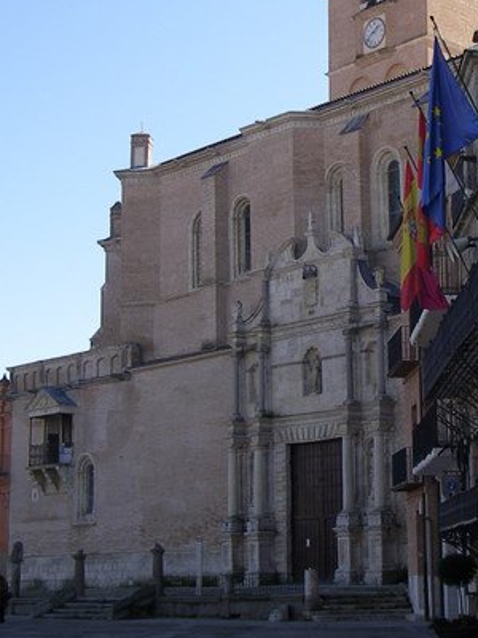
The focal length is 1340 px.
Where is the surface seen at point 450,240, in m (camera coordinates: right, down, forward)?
(4.17, -1.56, 26.37)

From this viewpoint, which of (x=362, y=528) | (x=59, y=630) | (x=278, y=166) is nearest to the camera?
(x=59, y=630)

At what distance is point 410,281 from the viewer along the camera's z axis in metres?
24.8

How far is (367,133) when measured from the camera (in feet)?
160

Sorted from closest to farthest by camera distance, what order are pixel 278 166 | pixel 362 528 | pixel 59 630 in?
pixel 59 630, pixel 362 528, pixel 278 166

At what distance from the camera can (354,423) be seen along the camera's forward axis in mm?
43650

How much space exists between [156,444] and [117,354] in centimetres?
514

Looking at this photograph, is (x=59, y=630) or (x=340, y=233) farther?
(x=340, y=233)

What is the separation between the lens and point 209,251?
5321 cm

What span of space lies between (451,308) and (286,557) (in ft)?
78.9

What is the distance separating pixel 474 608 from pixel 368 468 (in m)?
17.0

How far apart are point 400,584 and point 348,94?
2108cm

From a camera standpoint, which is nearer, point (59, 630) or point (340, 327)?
point (59, 630)

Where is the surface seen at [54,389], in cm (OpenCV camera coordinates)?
(-757, 290, 5636)

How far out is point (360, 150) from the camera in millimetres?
48544

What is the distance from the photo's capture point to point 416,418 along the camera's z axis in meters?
34.1

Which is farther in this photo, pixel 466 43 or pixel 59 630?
pixel 466 43

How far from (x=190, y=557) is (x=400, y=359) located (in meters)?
16.4

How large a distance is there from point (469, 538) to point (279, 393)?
76.7 feet

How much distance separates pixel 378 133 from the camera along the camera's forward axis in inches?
1901

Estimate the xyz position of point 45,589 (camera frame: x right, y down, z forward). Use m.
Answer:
(-7.71, 10.77, 55.17)

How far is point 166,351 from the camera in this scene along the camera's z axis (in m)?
54.2

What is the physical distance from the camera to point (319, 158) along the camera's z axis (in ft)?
166
